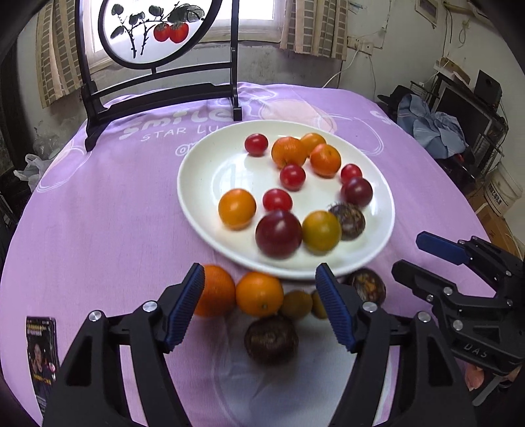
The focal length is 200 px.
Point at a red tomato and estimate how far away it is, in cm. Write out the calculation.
Location: (276, 199)
Opposite edges: (262, 200), (291, 199)
Size in the image = √((291 − 262)² + (200 − 199)²) = 29 px
Real size ≈ 2.9 cm
Distance = focal length × real size ÷ size in the image = 200 × 2.9 ÷ 29 = 20.0 cm
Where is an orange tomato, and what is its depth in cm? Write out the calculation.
Location: (238, 205)
Opposite edges: (226, 226), (246, 190)
Size in the image = √((246 − 226)² + (226 − 190)²) = 41 px
Real size ≈ 3.7 cm
Distance = focal length × real size ÷ size in the image = 200 × 3.7 ÷ 41 = 18.0 cm
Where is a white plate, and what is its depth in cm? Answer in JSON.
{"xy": [217, 165], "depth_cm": 25.6}
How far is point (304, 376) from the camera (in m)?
0.12
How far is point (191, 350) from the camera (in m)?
0.13
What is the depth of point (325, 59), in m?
0.81
